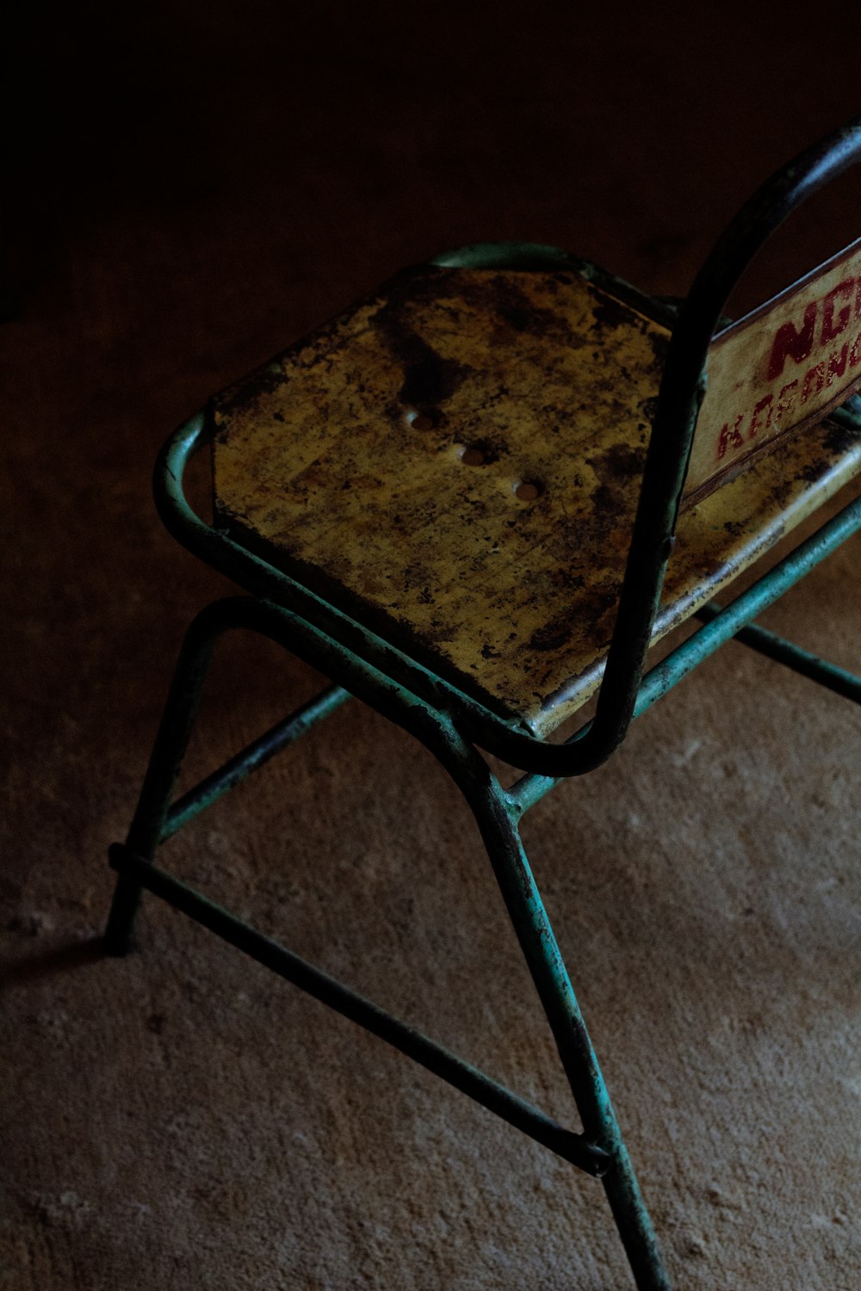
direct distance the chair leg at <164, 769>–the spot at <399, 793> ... 0.3 meters
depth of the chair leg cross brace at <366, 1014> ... 1.5 meters
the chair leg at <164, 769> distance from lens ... 1.6 meters
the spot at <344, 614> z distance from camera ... 1.4 meters
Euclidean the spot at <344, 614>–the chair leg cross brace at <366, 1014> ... 0.3 meters
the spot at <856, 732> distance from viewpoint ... 1.9 meters
